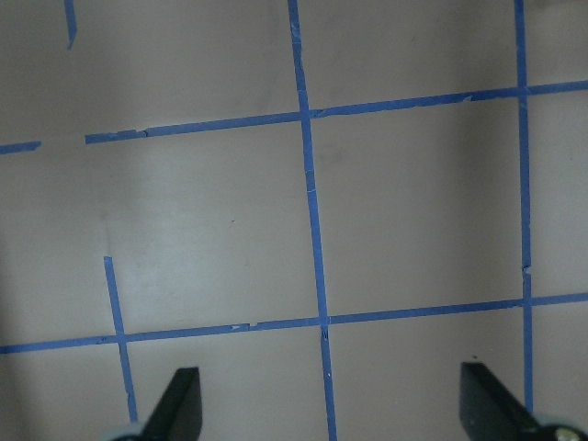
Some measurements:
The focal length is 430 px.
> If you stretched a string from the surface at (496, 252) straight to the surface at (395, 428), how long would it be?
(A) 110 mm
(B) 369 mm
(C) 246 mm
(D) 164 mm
(C) 246 mm
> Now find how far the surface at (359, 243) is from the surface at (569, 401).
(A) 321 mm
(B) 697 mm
(A) 321 mm
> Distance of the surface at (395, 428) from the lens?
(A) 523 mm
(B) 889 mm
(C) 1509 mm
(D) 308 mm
(A) 523 mm
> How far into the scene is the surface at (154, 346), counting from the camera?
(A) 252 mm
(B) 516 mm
(B) 516 mm
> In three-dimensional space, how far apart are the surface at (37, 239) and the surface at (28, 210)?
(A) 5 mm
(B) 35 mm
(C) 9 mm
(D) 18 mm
(B) 35 mm
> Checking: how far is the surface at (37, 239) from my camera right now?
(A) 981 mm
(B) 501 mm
(B) 501 mm
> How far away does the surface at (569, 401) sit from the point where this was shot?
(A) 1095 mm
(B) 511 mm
(B) 511 mm
